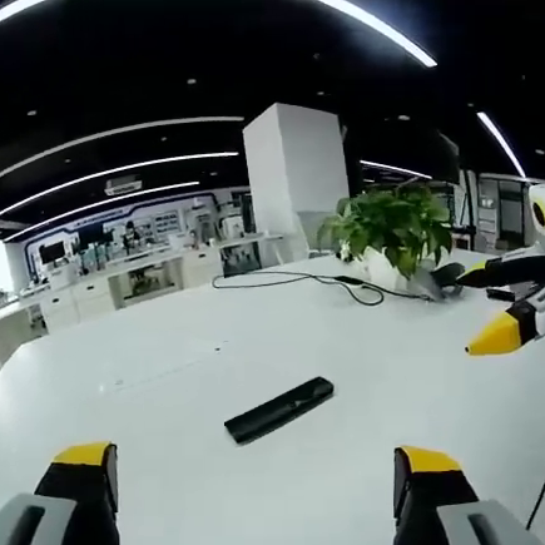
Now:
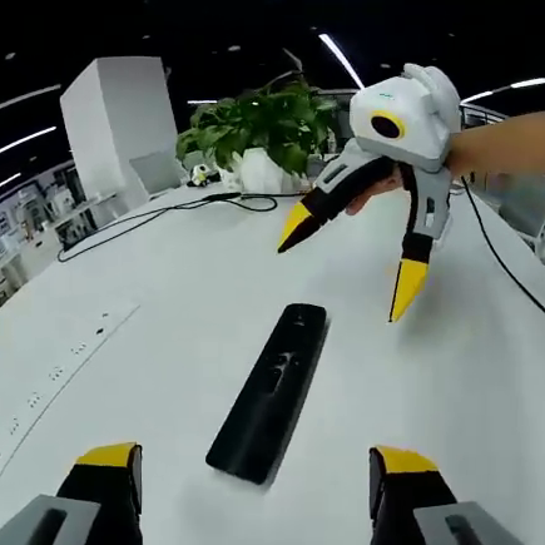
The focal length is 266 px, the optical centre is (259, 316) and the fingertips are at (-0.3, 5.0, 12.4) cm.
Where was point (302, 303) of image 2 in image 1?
[324, 378]
